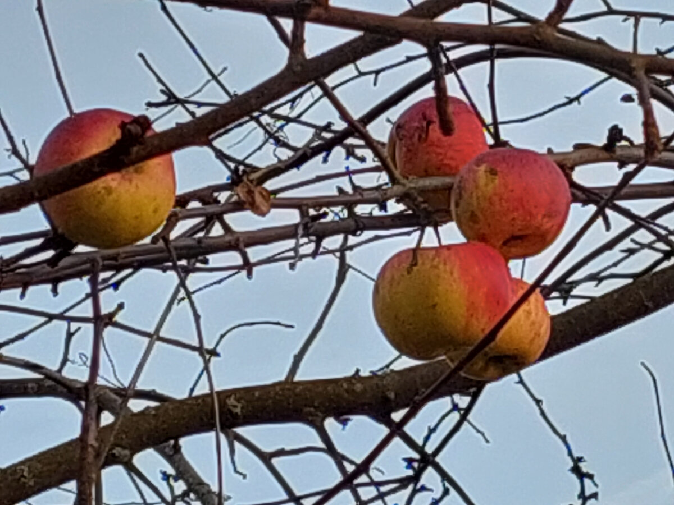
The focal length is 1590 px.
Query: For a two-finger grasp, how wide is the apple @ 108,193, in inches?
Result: 2.6 in
